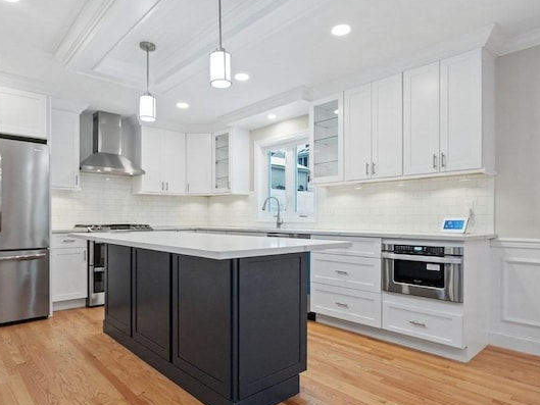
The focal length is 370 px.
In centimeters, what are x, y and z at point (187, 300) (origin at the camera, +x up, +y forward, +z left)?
(-60, 223, 50)

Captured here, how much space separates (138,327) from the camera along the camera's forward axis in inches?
111

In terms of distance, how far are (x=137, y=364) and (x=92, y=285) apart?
2194mm

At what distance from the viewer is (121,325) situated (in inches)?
121

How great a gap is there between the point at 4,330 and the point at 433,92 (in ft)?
15.0

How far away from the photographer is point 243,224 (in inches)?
222

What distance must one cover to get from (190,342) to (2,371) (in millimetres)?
1462

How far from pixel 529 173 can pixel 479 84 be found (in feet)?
2.72

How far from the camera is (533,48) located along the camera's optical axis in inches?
120

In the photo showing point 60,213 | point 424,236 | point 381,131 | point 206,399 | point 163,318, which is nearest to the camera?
point 206,399

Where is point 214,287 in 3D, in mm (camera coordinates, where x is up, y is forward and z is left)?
(-461, 2002, 300)

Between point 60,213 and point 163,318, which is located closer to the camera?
point 163,318

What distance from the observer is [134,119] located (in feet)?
17.9

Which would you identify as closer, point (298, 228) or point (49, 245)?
point (49, 245)

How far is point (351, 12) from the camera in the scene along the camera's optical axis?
266 centimetres

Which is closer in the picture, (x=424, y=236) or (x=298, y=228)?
(x=424, y=236)

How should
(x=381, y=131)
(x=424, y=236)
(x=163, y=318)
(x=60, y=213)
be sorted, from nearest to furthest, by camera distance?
(x=163, y=318) → (x=424, y=236) → (x=381, y=131) → (x=60, y=213)

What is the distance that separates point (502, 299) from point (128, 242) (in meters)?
3.01

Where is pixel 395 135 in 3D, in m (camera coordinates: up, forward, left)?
(0.63, 3.51, -1.17)

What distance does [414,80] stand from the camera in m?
3.37

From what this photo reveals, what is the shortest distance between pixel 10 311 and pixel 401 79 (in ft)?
14.6

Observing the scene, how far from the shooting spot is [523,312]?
300 cm

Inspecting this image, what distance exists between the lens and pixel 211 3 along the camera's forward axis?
2.62m
